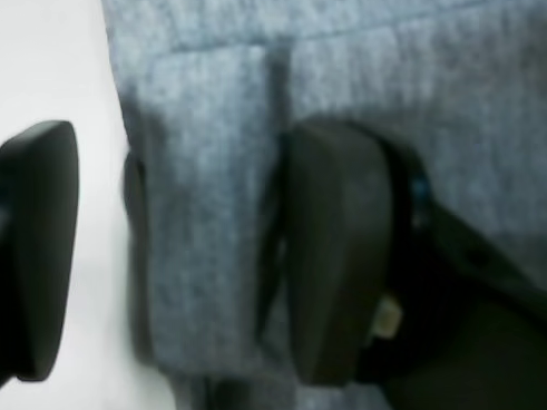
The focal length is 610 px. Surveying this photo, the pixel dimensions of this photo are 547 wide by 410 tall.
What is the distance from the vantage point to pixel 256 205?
12.2cm

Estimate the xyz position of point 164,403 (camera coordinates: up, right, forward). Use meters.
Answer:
(-0.051, -0.028, 0.153)

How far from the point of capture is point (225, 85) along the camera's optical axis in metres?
0.118

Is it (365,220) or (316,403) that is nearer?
(365,220)

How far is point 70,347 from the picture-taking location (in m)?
0.154

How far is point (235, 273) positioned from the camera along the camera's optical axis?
0.403 ft

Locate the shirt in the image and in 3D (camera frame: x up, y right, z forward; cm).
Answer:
(484,10), at (3.8, 4.0, 12.2)

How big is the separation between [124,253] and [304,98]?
0.061 meters

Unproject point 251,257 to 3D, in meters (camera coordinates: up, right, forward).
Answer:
(-0.011, -0.005, 0.123)

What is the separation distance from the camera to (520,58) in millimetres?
122

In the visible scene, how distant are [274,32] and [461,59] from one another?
1.45 inches

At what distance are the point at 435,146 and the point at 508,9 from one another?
0.096 feet

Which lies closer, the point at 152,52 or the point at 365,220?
the point at 365,220

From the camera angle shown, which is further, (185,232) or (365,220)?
(185,232)

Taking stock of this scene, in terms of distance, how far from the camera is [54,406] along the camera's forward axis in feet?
0.512

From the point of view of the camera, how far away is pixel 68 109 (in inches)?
5.70

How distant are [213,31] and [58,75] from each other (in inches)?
1.81

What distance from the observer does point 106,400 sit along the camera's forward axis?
0.505ft
